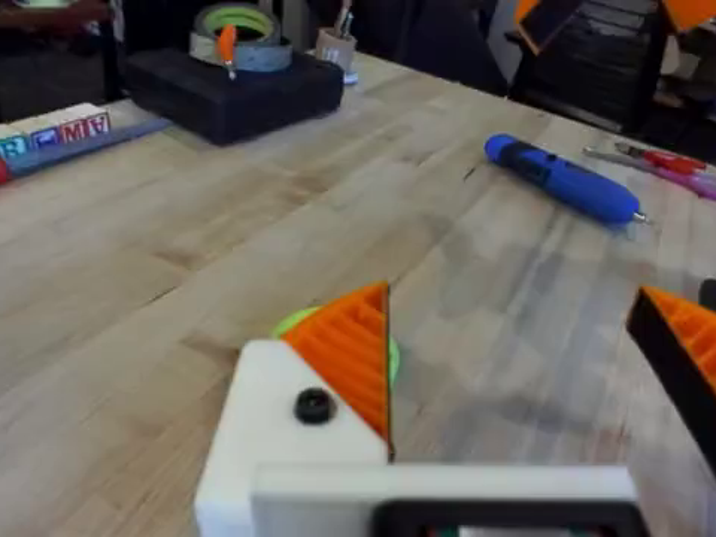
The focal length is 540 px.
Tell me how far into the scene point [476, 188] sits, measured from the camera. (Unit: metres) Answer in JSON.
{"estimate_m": 0.645}
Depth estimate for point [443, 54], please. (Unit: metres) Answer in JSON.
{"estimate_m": 1.714}
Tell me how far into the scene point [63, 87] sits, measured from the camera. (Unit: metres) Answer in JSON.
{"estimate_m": 2.920}
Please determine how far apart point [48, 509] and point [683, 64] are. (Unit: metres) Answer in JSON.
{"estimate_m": 2.184}
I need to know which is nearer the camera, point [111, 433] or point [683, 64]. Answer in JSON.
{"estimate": "point [111, 433]"}
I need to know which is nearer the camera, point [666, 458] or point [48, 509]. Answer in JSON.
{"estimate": "point [48, 509]"}
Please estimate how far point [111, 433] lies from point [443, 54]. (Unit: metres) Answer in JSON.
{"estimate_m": 1.646}
